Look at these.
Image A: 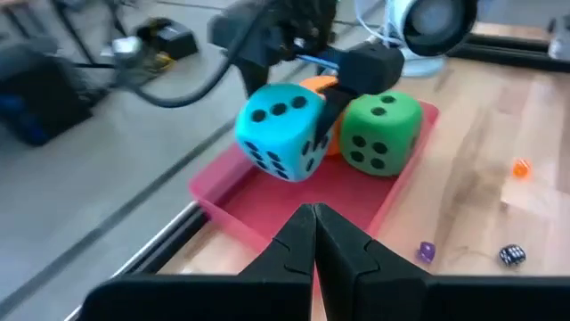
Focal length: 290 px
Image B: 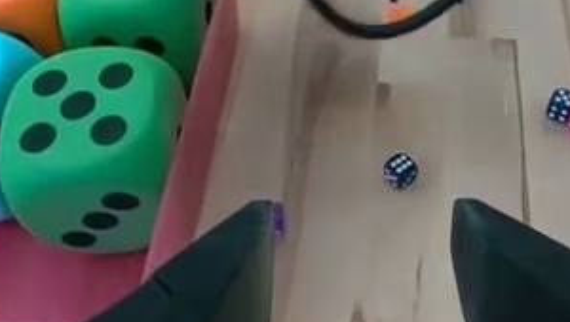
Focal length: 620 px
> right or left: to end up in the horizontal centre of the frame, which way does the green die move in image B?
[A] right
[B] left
A
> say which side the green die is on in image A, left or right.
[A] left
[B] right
B
